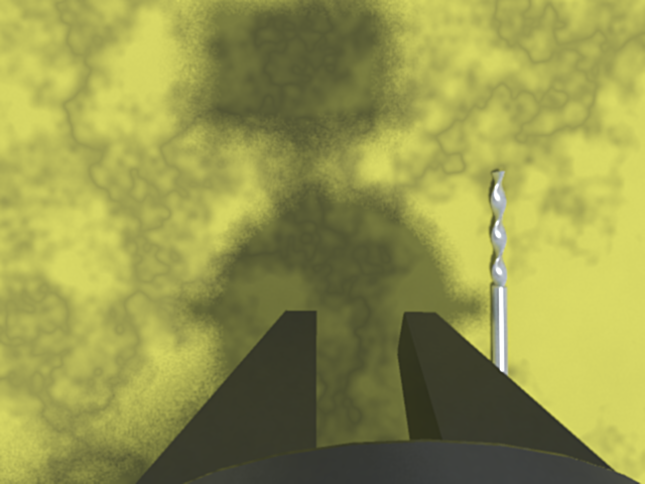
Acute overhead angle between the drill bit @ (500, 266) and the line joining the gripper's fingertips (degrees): 87
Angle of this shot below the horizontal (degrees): 86
